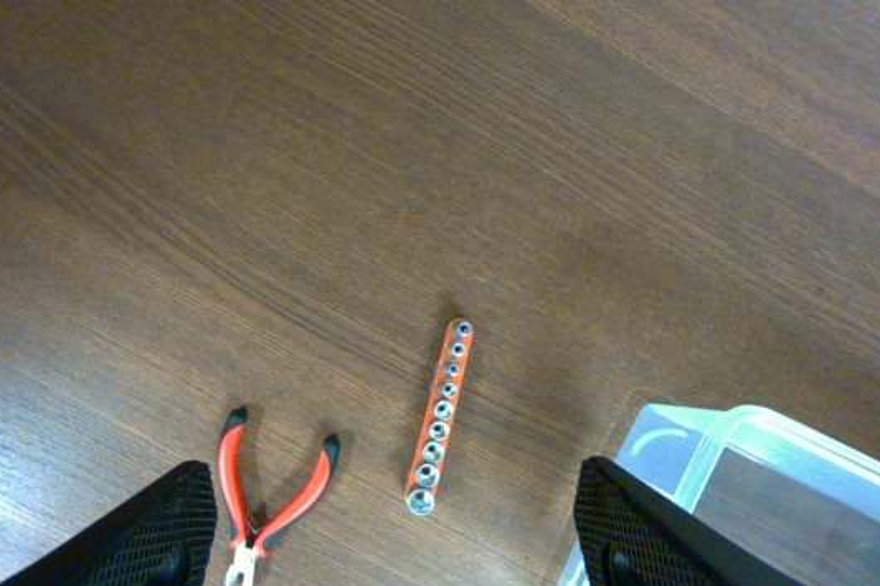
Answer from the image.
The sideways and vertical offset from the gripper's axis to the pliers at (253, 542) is 9 centimeters to the left and 20 centimeters down.
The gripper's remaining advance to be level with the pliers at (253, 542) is 15 centimeters.
